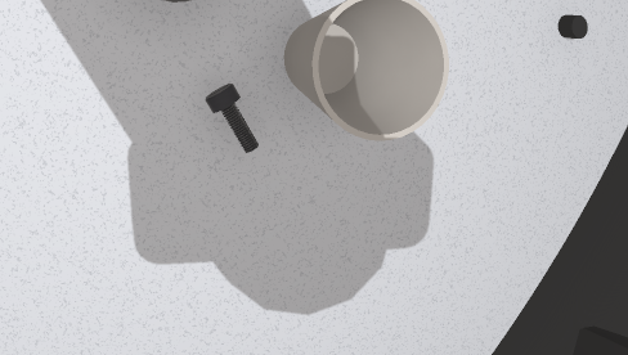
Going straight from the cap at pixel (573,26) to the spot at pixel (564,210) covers 0.15 metres.
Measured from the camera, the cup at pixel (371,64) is 0.34 metres away.
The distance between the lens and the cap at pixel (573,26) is 0.38 metres.
